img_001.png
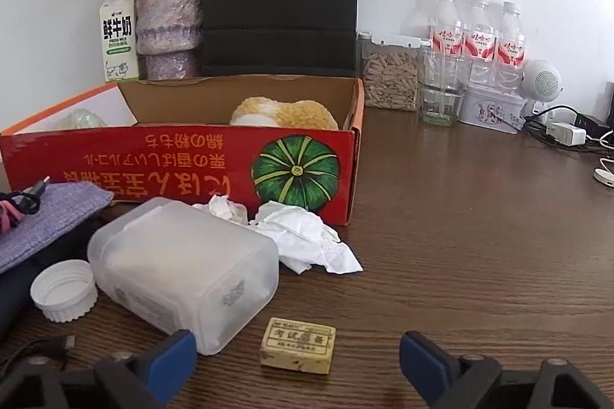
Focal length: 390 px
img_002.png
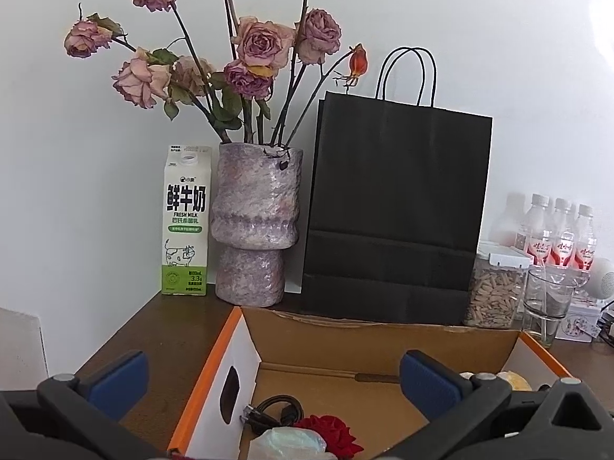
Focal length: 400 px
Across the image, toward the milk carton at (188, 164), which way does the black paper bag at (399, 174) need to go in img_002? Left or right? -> left
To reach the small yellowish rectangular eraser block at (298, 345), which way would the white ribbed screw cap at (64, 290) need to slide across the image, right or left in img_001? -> right
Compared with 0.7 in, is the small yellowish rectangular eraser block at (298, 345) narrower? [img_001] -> no
